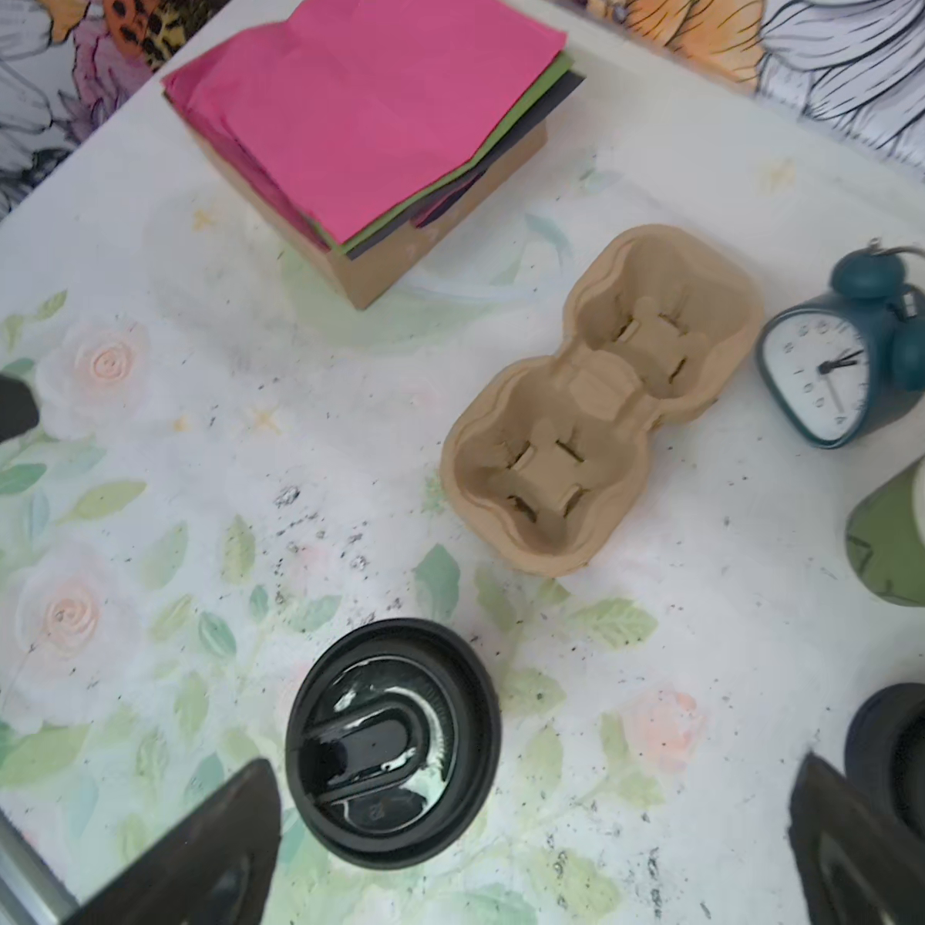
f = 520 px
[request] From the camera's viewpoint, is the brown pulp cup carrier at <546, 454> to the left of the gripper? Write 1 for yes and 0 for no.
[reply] 0
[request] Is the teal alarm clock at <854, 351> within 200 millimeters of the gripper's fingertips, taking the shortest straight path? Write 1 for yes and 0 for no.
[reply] 0
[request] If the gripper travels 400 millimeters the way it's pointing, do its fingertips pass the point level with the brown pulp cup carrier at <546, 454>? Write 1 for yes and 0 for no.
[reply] 1
